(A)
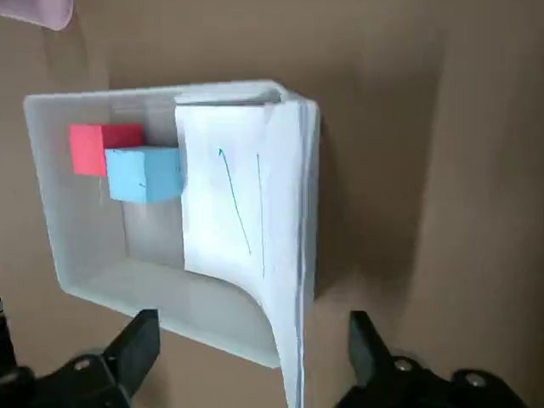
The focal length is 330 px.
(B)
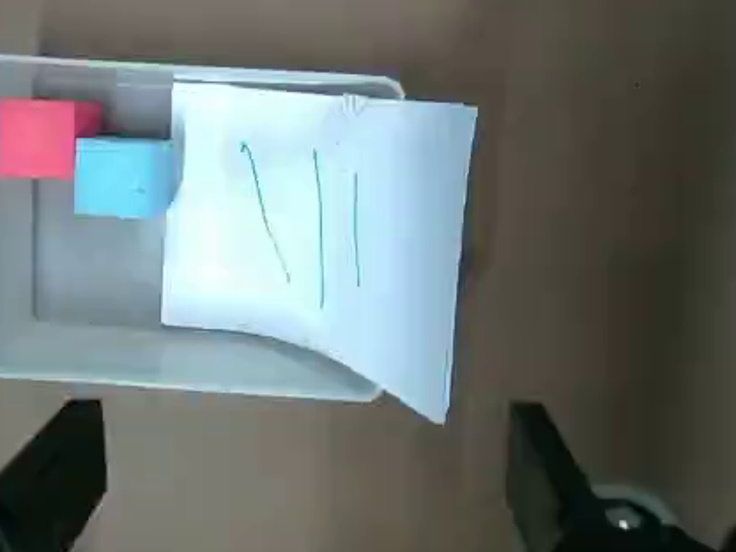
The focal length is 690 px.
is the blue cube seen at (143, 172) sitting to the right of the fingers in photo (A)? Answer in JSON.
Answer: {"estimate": false}
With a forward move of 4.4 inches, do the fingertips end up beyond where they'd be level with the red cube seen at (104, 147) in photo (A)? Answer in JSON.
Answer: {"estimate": false}
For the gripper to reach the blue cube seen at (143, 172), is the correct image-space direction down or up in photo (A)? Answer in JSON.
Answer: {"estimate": "up"}
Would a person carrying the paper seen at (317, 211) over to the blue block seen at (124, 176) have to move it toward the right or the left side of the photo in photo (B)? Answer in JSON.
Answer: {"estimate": "left"}
